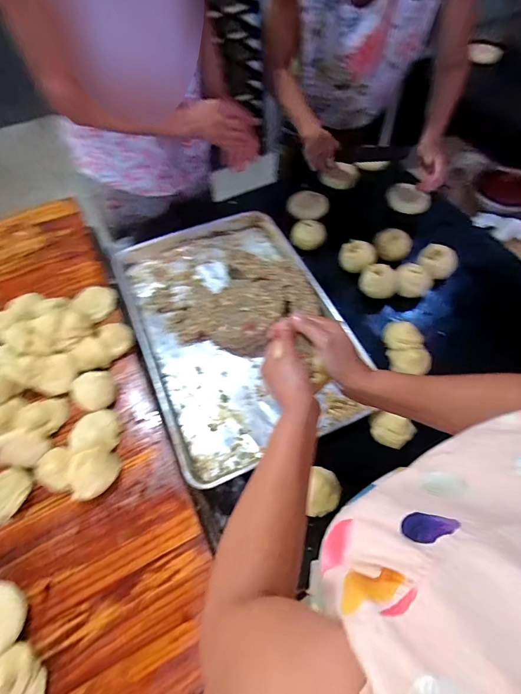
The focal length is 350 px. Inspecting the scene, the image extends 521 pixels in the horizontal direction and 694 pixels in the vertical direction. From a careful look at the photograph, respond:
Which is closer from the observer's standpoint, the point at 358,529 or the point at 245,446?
the point at 358,529

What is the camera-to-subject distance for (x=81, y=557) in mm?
557

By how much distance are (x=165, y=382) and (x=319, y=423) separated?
318mm

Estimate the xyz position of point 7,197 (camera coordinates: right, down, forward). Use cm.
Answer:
(-146.7, -86.9, 202.8)

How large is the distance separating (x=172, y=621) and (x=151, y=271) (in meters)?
0.698

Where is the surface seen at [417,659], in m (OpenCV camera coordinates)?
(0.061, 0.122, 0.136)

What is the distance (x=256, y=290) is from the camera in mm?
779

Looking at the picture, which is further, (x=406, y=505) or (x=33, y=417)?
(x=33, y=417)

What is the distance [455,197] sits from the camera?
43.11 inches

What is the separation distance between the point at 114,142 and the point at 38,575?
886 mm

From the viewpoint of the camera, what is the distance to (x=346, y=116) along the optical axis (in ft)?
3.544

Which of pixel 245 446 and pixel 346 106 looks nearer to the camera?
pixel 245 446

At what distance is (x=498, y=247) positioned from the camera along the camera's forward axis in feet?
3.036

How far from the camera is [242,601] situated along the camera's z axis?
259 millimetres

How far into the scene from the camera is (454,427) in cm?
39.7

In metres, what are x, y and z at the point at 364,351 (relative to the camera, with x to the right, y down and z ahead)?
(0.214, 0.009, 0.718)

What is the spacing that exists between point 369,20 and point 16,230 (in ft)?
3.287

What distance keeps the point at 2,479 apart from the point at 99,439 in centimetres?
17.1

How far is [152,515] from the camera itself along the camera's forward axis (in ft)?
1.920

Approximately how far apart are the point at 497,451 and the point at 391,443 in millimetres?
390

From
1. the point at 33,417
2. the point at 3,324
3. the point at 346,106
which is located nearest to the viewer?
the point at 33,417

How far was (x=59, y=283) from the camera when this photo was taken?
840mm

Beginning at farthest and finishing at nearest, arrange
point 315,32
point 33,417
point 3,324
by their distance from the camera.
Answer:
point 315,32, point 3,324, point 33,417
